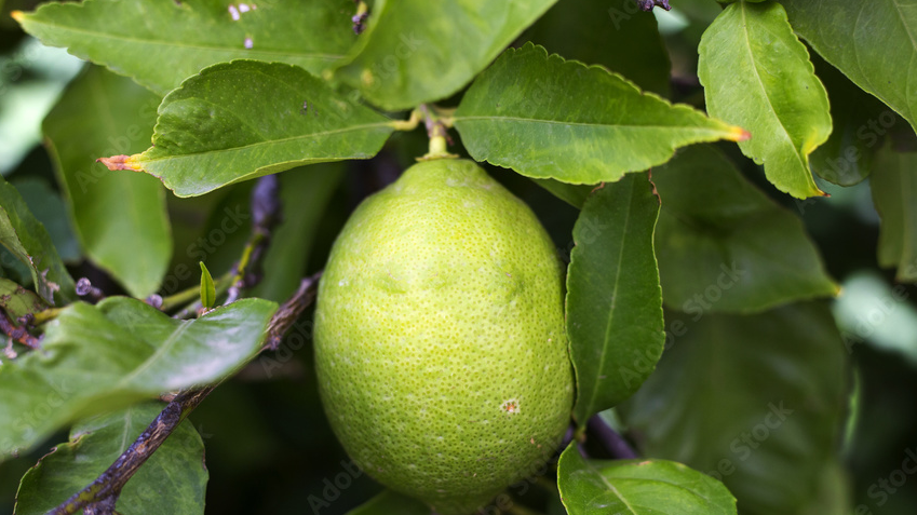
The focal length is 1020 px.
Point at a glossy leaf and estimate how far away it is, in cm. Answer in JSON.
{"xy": [203, 23], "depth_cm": 26.6}
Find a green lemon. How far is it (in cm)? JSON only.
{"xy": [444, 337], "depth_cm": 23.4}
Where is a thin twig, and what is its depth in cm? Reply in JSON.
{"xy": [124, 460], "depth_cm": 23.5}
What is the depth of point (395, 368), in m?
0.236
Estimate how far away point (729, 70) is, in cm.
24.0
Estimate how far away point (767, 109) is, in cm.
23.4
